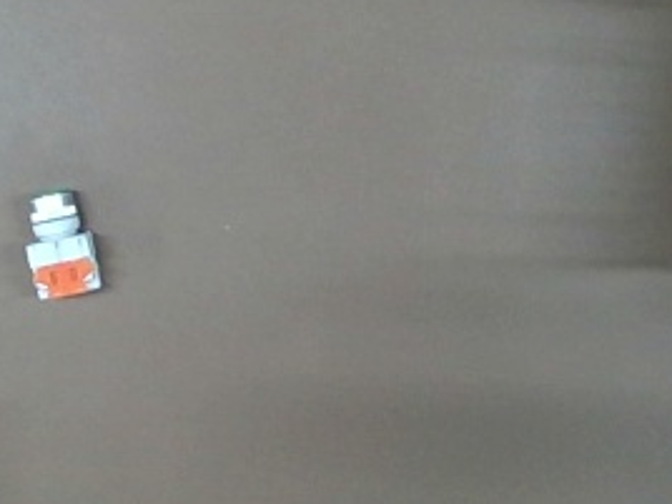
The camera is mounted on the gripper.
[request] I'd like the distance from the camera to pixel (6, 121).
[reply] It's roughly 57.5 centimeters from the lens.
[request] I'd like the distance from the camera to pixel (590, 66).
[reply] Its depth is about 62.5 centimeters.
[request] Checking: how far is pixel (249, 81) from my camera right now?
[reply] About 59.5 centimeters.
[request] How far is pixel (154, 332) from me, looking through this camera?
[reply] 60.0 centimeters or so.
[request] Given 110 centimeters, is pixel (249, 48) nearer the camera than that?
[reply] Yes.
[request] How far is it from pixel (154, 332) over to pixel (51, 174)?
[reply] Best guess: 11.7 centimeters.
